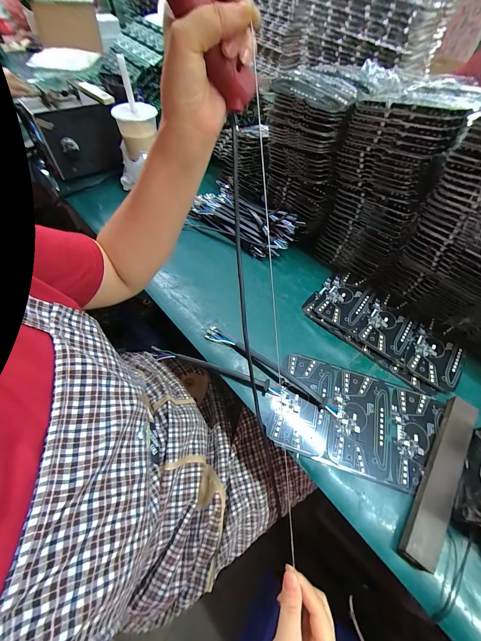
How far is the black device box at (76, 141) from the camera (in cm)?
56.1
